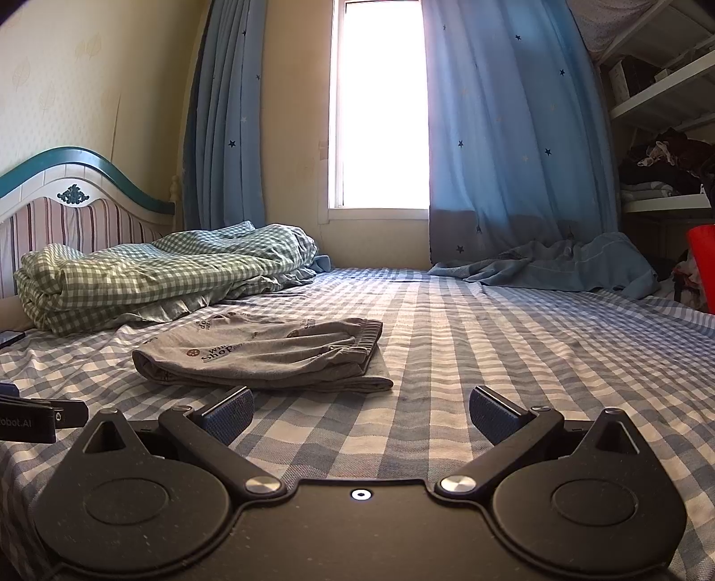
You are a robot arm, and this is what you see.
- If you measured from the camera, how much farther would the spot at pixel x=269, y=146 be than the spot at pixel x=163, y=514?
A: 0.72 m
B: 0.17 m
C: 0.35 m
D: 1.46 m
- D
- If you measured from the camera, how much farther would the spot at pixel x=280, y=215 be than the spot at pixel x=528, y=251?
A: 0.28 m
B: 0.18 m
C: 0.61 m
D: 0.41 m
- A
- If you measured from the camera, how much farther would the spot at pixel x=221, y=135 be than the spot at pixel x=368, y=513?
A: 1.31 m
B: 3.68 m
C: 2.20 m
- A
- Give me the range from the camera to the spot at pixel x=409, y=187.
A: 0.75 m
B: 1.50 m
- B
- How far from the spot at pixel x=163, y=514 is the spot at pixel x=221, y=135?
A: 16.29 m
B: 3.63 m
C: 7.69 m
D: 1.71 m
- D
